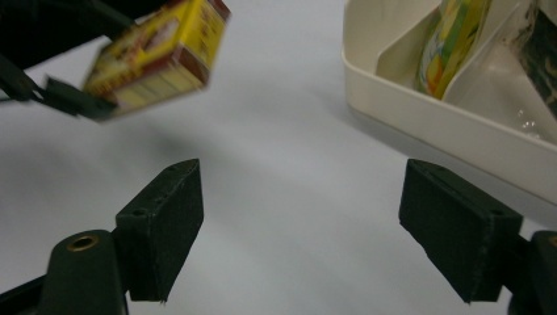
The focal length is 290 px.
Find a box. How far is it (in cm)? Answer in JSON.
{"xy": [154, 64], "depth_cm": 15.2}
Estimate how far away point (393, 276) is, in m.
0.170
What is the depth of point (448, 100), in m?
0.204
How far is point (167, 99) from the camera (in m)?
0.171
